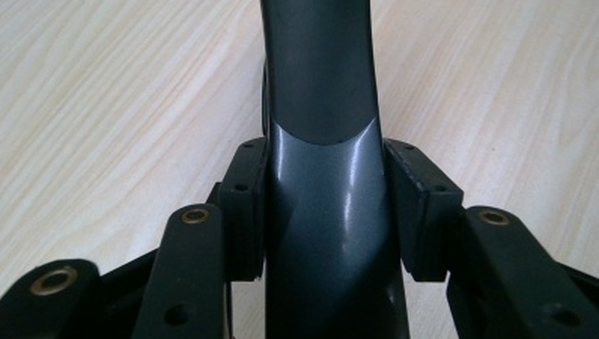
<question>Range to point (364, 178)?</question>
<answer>9.3 centimeters.</answer>
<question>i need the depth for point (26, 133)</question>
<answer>18.9 centimeters.</answer>
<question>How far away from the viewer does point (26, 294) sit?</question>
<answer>5.5 centimeters.</answer>
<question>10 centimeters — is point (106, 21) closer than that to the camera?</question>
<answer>Nope.</answer>
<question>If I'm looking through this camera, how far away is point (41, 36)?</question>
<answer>21.0 centimeters.</answer>
